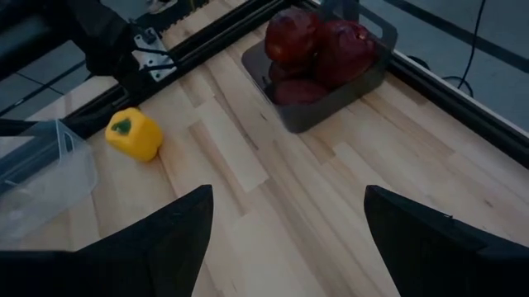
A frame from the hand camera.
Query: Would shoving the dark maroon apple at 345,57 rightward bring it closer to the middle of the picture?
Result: no
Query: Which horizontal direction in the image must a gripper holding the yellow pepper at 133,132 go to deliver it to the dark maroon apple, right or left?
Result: right
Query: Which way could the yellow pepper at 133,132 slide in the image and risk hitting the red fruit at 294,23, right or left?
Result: right
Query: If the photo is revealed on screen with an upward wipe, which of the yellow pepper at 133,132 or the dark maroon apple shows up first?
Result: the yellow pepper
